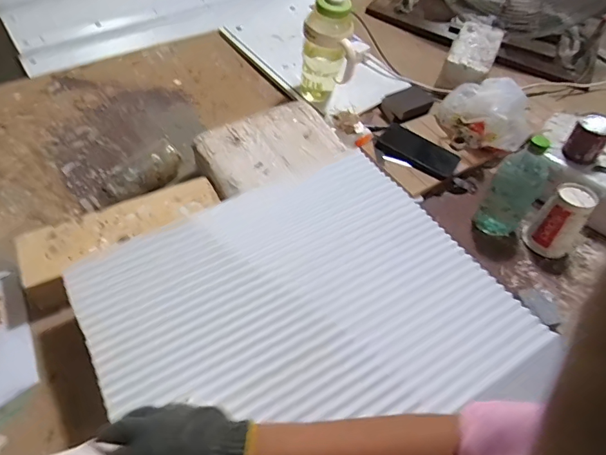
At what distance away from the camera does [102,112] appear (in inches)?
38.77

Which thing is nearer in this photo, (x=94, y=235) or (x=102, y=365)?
(x=102, y=365)

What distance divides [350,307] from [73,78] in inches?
33.46

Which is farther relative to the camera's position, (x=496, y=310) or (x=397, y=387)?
(x=496, y=310)

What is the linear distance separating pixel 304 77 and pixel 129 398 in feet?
2.563

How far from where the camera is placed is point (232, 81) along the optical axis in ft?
3.626

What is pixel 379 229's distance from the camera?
29.46 inches

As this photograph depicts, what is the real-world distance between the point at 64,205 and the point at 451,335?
720 mm

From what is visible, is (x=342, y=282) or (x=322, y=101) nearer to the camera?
(x=342, y=282)

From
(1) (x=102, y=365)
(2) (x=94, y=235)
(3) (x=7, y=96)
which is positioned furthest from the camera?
(3) (x=7, y=96)

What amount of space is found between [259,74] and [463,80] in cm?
48.8

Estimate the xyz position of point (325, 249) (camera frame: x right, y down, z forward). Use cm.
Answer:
(3.5, 3.5, 72.3)

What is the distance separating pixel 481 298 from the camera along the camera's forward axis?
0.662 m

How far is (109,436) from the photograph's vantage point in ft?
1.473

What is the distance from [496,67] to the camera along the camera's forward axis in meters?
1.205

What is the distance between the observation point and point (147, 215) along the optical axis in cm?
76.2

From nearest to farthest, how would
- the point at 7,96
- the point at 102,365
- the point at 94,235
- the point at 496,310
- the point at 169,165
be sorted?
1. the point at 102,365
2. the point at 496,310
3. the point at 94,235
4. the point at 169,165
5. the point at 7,96

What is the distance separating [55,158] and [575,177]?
1.021m

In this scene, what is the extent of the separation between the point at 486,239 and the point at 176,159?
62.2cm

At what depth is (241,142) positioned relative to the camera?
33.42 inches

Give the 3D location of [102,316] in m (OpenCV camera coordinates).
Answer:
(-0.279, 0.124, 0.609)

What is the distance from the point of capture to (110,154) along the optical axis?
92.6 centimetres

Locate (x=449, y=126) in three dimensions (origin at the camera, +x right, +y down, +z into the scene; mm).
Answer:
(323, -224, 1014)
